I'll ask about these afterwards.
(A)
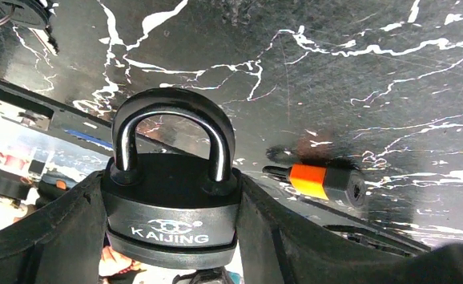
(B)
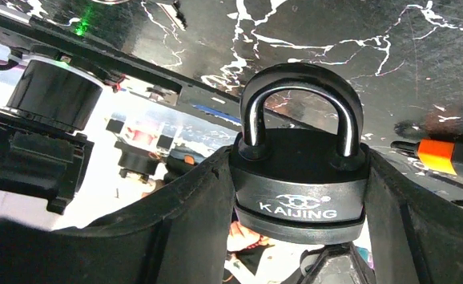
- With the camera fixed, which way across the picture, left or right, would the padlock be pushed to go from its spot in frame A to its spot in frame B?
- right
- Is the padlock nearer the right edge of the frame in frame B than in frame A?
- yes
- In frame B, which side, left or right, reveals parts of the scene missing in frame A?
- left
